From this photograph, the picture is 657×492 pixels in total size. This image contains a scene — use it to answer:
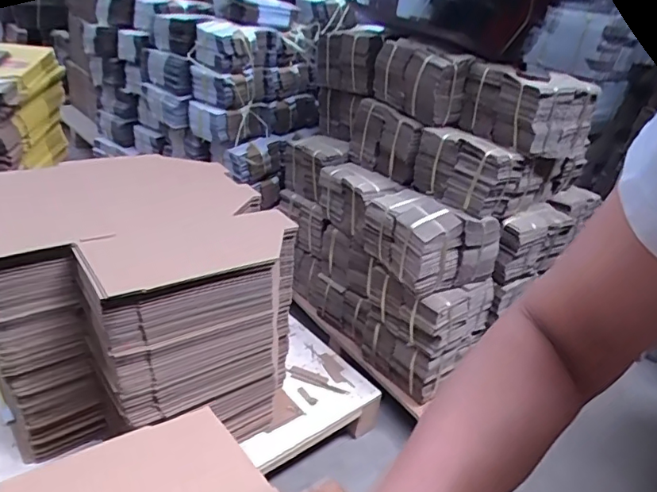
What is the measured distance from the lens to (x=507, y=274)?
1.47m

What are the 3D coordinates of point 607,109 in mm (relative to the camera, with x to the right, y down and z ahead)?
(1120, -546, 2115)

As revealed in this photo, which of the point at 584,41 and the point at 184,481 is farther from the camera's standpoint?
the point at 584,41

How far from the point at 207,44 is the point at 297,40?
0.36 meters

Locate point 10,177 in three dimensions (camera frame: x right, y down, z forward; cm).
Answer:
(-71.9, -15.5, 119.3)

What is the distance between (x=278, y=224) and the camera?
1275 mm

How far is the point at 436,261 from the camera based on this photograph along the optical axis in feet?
4.36

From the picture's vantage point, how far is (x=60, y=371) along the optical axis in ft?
3.51

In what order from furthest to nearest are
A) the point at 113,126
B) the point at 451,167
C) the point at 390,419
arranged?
the point at 113,126, the point at 390,419, the point at 451,167

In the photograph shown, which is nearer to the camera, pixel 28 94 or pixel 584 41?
pixel 584 41

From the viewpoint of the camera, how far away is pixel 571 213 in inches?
63.81

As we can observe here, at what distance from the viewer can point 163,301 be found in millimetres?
922

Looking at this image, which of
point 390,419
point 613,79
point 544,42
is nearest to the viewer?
point 390,419

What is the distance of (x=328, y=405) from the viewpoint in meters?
1.41

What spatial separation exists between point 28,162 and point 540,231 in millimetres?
1980

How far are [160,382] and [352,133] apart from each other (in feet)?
3.52

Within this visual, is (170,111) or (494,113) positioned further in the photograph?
(170,111)

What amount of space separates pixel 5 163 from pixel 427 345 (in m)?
1.61

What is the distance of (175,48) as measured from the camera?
1.92 metres

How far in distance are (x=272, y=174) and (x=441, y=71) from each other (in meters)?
0.80

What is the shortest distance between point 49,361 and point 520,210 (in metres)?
1.21

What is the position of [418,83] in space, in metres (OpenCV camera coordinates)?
(0.251, -0.452, 1.467)

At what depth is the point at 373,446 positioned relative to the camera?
1.52 metres
